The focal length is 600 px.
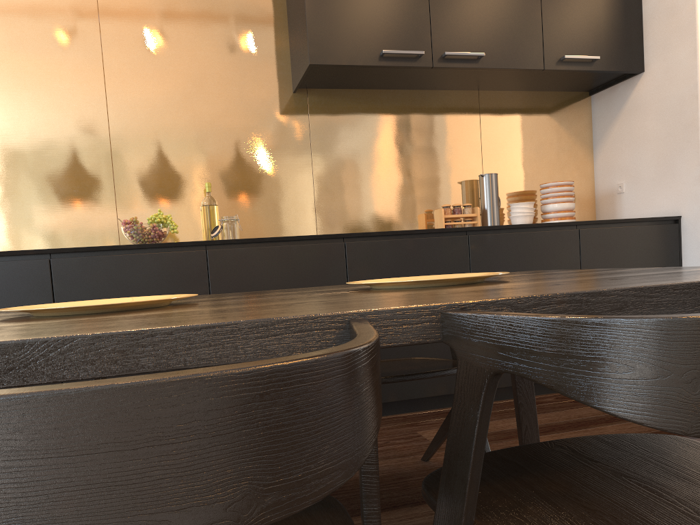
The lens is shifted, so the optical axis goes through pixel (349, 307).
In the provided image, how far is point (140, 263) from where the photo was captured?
2575 mm

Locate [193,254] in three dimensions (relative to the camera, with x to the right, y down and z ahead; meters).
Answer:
(-0.68, -0.23, 2.63)

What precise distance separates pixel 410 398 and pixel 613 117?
224cm

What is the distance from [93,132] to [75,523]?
3.20 m

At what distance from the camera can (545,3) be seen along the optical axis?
3.27m

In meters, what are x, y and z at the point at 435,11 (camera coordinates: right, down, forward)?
(0.44, -1.52, 3.11)

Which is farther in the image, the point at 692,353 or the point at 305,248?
the point at 305,248

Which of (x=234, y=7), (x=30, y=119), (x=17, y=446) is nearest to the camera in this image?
(x=17, y=446)

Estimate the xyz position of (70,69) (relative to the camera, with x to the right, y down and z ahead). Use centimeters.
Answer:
(-144, -123, 311)

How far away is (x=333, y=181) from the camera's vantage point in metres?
3.50

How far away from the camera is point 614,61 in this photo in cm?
340

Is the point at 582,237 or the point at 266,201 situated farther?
the point at 266,201

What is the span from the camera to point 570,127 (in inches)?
153

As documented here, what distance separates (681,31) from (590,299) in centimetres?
317

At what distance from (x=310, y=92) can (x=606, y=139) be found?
1.89 m

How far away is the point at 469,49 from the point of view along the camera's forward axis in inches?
125

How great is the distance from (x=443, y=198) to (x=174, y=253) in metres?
1.76

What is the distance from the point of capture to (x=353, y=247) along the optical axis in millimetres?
2818

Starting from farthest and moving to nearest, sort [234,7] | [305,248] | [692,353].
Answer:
[234,7], [305,248], [692,353]

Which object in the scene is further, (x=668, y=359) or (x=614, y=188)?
(x=614, y=188)

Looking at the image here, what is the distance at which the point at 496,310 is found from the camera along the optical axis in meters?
0.74

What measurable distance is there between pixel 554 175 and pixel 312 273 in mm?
1966

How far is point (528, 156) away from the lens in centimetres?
381
